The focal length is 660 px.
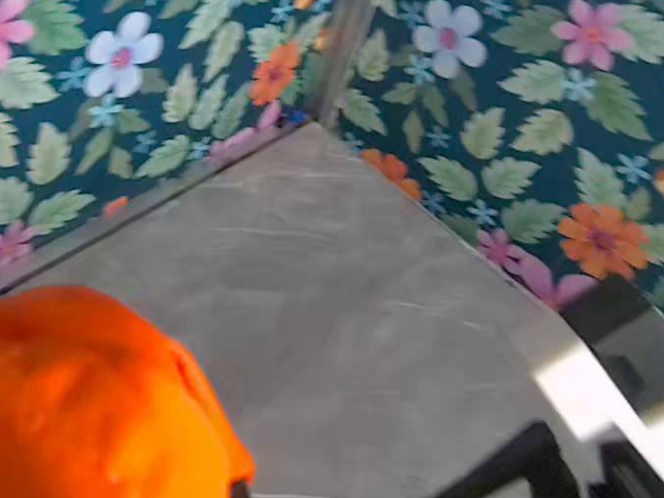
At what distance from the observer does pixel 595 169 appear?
0.770 m

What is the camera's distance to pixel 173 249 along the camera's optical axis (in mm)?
695

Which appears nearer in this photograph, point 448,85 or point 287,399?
point 287,399

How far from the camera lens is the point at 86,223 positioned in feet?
2.277

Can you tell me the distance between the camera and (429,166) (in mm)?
898

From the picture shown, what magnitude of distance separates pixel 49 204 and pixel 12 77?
167 millimetres

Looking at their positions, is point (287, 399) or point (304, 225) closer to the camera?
point (287, 399)

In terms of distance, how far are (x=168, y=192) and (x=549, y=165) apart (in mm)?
433

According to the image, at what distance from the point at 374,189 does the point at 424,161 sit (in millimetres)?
97

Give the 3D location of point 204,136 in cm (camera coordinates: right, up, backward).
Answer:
(-15.7, 12.8, -77.8)

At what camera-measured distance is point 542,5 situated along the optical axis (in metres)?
0.712

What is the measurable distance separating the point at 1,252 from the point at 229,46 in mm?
315

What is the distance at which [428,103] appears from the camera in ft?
2.790

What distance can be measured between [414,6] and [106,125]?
400mm

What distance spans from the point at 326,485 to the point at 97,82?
1.270 feet

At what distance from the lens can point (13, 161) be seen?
556 millimetres

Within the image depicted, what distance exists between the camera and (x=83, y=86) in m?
0.566

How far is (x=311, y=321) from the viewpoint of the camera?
69.5 centimetres

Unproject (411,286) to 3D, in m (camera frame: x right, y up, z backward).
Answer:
(0.079, -0.032, -0.767)

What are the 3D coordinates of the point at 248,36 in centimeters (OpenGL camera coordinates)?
(-9.6, 22.4, -71.6)
